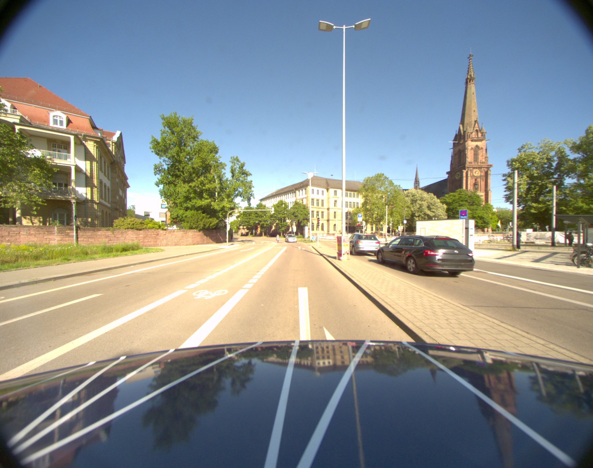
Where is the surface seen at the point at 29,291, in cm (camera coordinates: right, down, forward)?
(-886, 182, 688)

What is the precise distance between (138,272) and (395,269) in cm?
1232

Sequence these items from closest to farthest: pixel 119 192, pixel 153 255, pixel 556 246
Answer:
pixel 153 255 < pixel 556 246 < pixel 119 192

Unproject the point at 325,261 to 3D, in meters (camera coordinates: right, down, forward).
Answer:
(1.66, 1.50, 12.55)

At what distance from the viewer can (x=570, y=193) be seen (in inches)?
1371

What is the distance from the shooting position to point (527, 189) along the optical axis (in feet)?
148

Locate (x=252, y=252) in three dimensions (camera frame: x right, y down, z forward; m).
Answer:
(-4.33, 1.54, 20.15)

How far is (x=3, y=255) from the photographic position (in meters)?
10.4

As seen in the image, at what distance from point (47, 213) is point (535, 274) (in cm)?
4690

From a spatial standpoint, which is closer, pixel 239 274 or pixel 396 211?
pixel 239 274

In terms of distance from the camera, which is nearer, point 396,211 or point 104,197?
point 104,197

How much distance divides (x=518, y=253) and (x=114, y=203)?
58.2 meters

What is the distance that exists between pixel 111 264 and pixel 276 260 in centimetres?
952

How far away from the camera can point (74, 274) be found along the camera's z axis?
9.24 m

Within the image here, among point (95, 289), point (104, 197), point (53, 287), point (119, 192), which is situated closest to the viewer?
point (95, 289)

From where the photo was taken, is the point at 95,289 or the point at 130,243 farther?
the point at 130,243

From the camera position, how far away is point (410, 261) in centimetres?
775

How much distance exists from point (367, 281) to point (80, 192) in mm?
40189

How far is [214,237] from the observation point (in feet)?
114

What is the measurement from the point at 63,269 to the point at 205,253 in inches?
420

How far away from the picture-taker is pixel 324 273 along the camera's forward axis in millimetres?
8828

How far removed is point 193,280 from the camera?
26.2 ft

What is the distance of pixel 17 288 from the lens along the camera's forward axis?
22.8 feet
